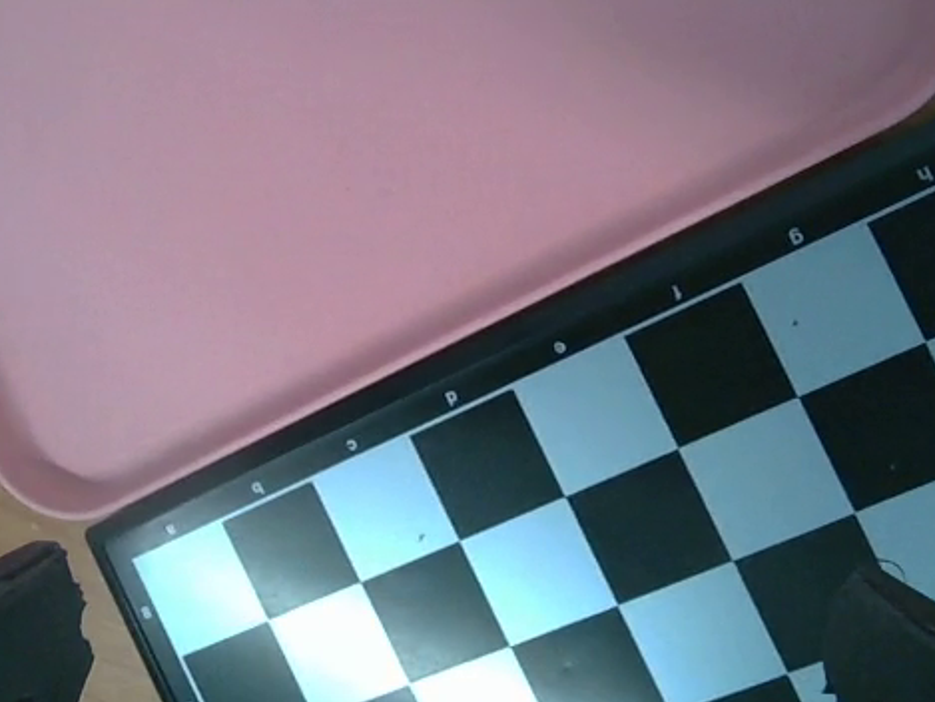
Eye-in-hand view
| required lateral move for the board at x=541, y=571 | right |
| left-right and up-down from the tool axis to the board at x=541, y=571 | right: 0.02 meters, down: 0.08 meters |
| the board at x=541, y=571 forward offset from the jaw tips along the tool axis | 0.09 meters |
